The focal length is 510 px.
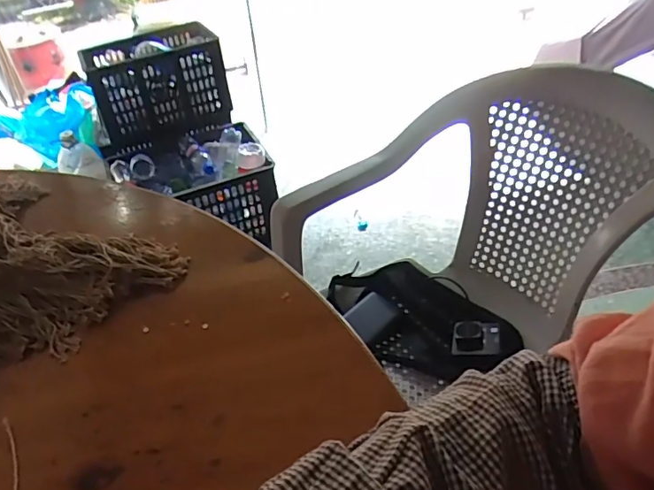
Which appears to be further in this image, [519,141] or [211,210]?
[211,210]

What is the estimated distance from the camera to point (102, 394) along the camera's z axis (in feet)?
1.333

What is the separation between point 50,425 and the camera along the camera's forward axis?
38.4cm

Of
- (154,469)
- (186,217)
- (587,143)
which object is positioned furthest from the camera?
(587,143)

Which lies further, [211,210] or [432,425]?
[211,210]

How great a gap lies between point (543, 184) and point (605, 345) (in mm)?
601

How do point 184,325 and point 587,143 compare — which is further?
point 587,143

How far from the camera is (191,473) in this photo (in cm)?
35.4

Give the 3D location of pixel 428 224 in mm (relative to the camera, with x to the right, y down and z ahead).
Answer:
(334, -69, 1737)

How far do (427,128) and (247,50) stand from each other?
1.920 meters

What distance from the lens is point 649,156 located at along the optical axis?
70.4 centimetres

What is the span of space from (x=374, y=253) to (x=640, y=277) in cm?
72.8

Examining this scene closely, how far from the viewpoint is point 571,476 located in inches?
11.95

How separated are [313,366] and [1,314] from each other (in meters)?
0.290

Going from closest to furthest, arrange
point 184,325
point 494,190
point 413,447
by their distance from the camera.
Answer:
point 413,447 → point 184,325 → point 494,190

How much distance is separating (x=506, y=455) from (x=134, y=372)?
0.963 ft

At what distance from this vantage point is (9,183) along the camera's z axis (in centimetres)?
63.0

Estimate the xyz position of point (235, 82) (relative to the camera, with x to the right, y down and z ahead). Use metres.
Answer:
(-0.473, -0.839, 2.627)

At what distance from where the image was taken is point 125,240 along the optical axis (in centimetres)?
53.3

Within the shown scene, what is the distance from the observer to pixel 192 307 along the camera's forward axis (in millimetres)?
469

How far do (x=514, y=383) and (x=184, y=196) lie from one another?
1271mm

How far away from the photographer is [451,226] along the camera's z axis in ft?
5.683

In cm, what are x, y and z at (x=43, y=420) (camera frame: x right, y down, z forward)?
(-22.2, 13.8, 38.7)
